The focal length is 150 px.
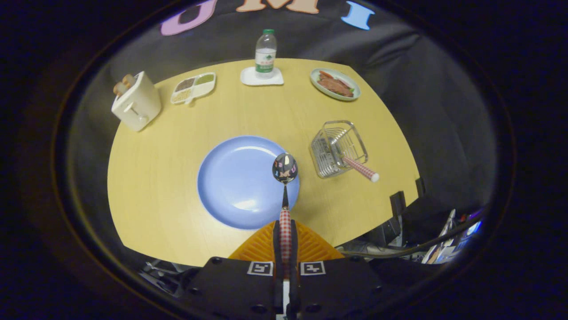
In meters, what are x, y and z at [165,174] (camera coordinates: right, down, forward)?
(-0.291, 0.022, 0.259)

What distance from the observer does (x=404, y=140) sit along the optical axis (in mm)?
431

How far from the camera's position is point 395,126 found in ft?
1.475

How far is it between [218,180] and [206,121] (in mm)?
184

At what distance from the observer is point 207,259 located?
214 mm

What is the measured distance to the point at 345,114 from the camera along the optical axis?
41.1 cm

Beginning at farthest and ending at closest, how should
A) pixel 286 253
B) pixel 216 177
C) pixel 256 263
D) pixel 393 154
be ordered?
1. pixel 393 154
2. pixel 216 177
3. pixel 286 253
4. pixel 256 263

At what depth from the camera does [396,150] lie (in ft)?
1.307

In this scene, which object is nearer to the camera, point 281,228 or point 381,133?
point 281,228

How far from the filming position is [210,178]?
0.883ft

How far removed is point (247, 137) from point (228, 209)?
0.173m

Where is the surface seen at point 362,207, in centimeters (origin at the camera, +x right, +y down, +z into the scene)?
(18.3, 11.5, 30.7)

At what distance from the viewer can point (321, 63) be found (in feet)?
1.702

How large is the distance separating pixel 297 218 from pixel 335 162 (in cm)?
14.9

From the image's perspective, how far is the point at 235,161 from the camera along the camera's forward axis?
0.961ft

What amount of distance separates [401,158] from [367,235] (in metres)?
0.789

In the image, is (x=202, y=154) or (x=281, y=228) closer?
(x=281, y=228)

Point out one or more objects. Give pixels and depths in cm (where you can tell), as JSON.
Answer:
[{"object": "white coaster", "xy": [262, 78], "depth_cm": 39.4}, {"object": "blue plate", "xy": [234, 182], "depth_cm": 28.0}, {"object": "water bottle", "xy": [265, 51]}, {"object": "cream toaster", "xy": [136, 102]}, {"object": "fork", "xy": [362, 169], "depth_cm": 19.2}, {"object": "wire cutlery holder", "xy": [338, 148]}]
